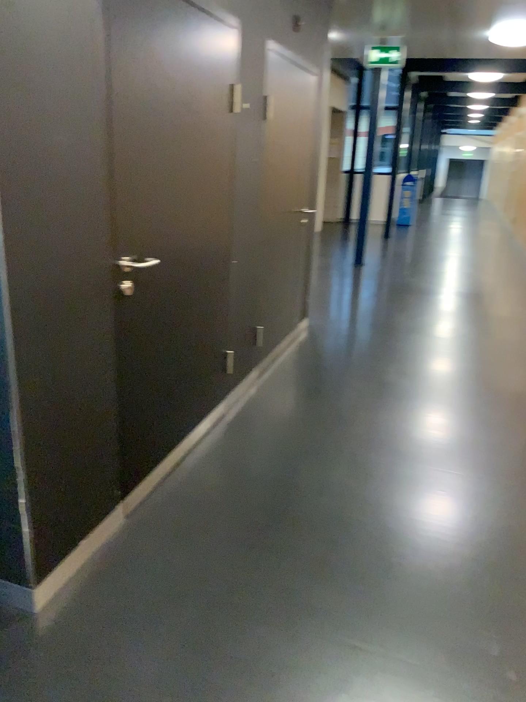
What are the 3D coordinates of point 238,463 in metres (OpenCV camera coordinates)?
(-0.11, 0.57, 2.79)

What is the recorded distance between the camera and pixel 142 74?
6.50 ft

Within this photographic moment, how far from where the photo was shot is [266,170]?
3.45 m

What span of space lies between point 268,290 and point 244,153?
1.05 metres

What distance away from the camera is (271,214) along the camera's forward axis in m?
3.63

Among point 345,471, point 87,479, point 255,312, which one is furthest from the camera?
point 255,312

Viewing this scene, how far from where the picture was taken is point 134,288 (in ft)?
7.04

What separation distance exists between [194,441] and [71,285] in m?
1.33

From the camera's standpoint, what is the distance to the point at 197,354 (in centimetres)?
281

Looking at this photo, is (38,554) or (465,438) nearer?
(38,554)

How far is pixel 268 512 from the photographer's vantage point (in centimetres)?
241

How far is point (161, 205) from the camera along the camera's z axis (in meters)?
2.26

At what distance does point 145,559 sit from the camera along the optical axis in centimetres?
209

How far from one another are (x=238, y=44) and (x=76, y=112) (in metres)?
1.40

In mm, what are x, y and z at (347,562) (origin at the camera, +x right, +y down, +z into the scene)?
(315, 800, 2127)

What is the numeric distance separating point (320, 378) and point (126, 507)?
72.5 inches

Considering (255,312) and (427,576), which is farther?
(255,312)

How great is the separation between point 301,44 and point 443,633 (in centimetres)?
347

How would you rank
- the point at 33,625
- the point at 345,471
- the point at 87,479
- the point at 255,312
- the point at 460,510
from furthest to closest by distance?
the point at 255,312
the point at 345,471
the point at 460,510
the point at 87,479
the point at 33,625

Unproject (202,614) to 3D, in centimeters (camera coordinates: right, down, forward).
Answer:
(-19, 86, 185)

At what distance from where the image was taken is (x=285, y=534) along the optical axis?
227 centimetres

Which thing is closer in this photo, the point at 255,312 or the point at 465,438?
the point at 465,438

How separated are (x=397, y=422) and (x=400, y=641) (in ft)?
5.27
